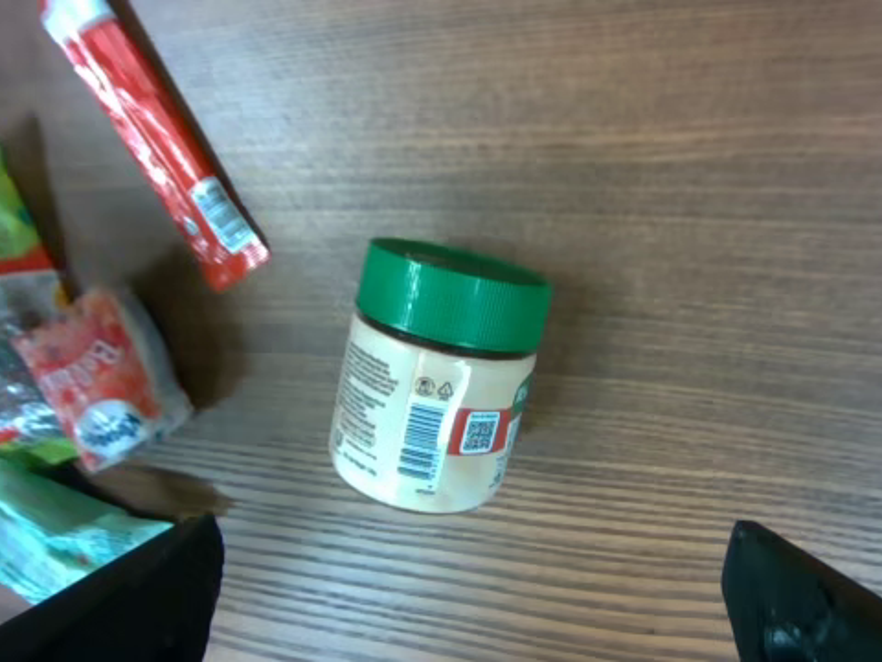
> For the red stick pack @ (113, 67) to stay on its side of the gripper but get farther away, must it move right or left in the camera's view?
left
> If a person described the green cap @ (443, 293) as being to the left of the red stick pack @ (113, 67) here, did they make an error?
yes
